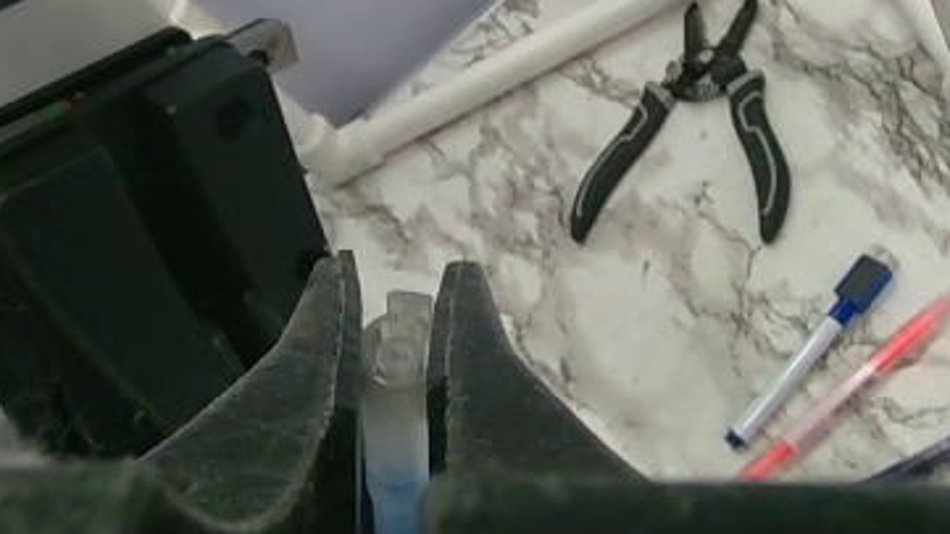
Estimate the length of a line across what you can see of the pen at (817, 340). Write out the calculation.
Physical size: about 11.0 cm
Edge pixels: (733, 446), (887, 253)
Size in the image = sqrt((887 - 733)^2 + (446 - 253)^2) = 247 px
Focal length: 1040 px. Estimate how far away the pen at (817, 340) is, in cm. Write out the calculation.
Depth = focal length * physical size / size in the image = 1040 * 11.0 / 247 = 46.3 cm
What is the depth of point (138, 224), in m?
0.175
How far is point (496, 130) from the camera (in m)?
0.658
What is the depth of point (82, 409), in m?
0.191
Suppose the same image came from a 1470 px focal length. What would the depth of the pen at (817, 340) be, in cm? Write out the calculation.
Depth = focal length * physical size / size in the image = 1470 * 11.0 / 247 = 65.5 cm
